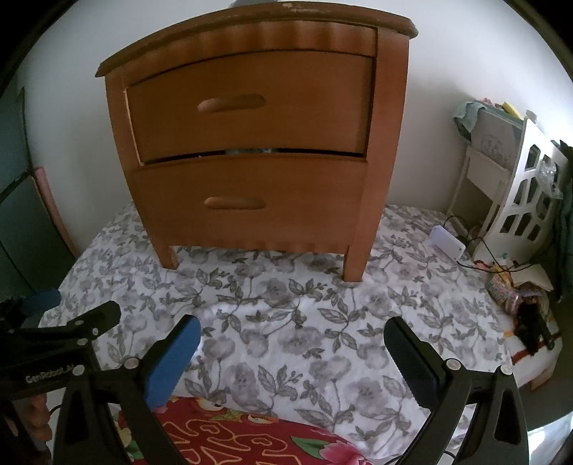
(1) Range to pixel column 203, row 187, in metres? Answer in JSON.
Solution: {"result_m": 0.311}
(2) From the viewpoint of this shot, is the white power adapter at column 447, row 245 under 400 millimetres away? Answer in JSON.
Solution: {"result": false}
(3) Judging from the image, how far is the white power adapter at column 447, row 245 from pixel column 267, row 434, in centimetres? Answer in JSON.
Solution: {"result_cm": 61.2}
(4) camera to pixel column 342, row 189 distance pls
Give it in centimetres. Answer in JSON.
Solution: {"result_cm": 30.3}
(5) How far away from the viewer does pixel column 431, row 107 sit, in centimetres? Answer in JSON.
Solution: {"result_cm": 46.4}
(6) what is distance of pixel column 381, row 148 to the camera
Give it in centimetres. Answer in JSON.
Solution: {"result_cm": 26.8}
